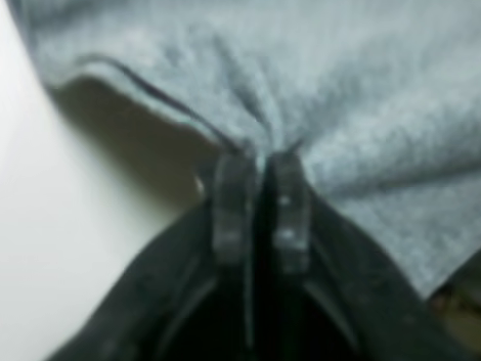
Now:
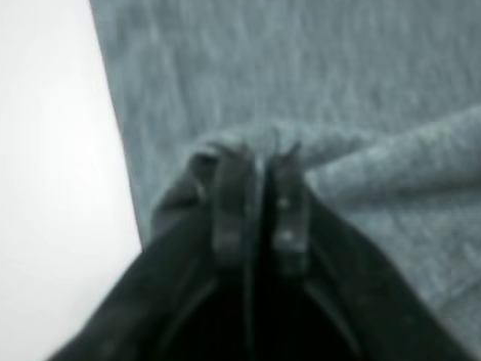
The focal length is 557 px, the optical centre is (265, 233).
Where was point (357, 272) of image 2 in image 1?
on the gripper
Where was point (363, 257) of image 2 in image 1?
on the gripper
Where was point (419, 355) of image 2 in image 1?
on the gripper
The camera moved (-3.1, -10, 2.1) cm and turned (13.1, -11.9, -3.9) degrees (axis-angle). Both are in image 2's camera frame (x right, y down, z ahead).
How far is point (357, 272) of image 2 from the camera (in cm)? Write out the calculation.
Match in image 1: it moves with the camera, so can't triangulate
Estimated depth ~ 8.4 cm
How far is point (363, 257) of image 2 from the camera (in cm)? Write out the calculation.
Match in image 1: it moves with the camera, so can't triangulate
Estimated depth ~ 8.8 cm
